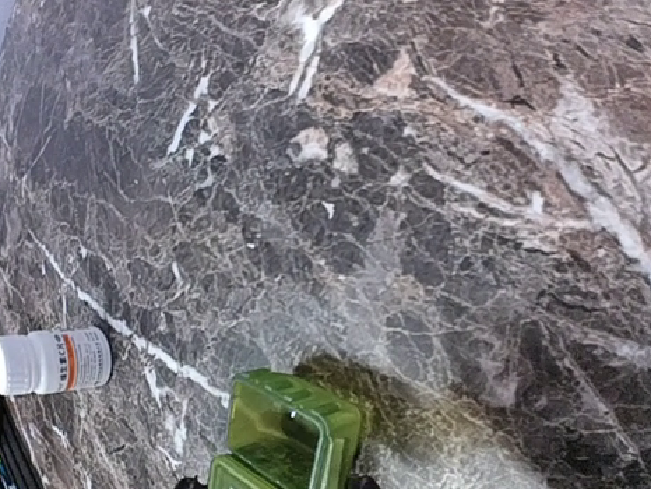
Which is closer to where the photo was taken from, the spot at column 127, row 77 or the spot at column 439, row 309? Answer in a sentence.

Measured from the camera, the closer of the spot at column 127, row 77 and the spot at column 439, row 309 is the spot at column 439, row 309.

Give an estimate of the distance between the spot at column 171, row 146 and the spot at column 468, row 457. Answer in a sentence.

A straight line from the spot at column 171, row 146 to the spot at column 468, row 457 would be 0.168 m long.

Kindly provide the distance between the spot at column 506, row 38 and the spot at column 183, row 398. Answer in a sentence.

The vector from the spot at column 506, row 38 to the spot at column 183, row 398 has a length of 0.178 m.

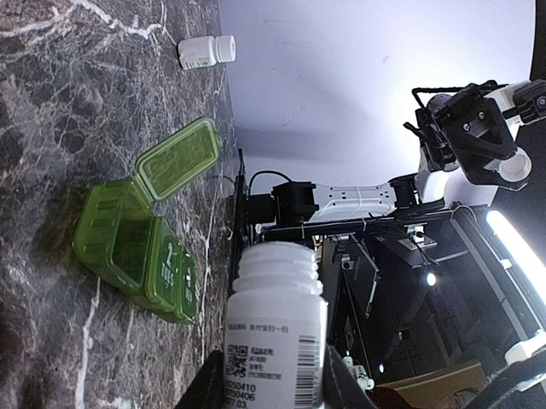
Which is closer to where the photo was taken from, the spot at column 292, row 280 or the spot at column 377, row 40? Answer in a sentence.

Measured from the camera, the closer of the spot at column 292, row 280 and the spot at column 377, row 40 is the spot at column 292, row 280.

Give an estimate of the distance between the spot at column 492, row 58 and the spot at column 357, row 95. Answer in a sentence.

A straight line from the spot at column 492, row 58 to the spot at column 357, row 95 would be 0.452 m long.

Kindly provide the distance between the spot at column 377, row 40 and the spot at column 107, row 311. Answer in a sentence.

The vector from the spot at column 377, row 40 to the spot at column 107, row 311 has a length of 0.749 m.

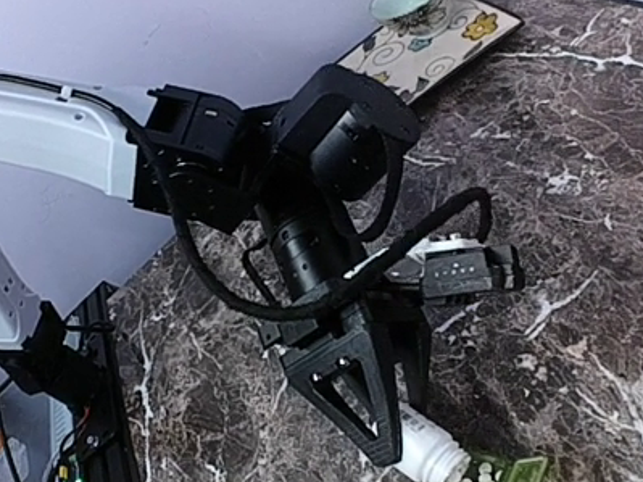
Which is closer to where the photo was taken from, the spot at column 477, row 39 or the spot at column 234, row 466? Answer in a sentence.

Measured from the camera, the closer of the spot at column 477, row 39 and the spot at column 234, row 466 is the spot at column 234, row 466.

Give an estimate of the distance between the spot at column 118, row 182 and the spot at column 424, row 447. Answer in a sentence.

A straight line from the spot at column 118, row 182 to the spot at column 424, row 447 would be 0.239 m long.

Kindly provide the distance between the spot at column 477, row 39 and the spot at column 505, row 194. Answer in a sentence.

The vector from the spot at column 477, row 39 to the spot at column 505, row 194 has a length of 0.248 m.

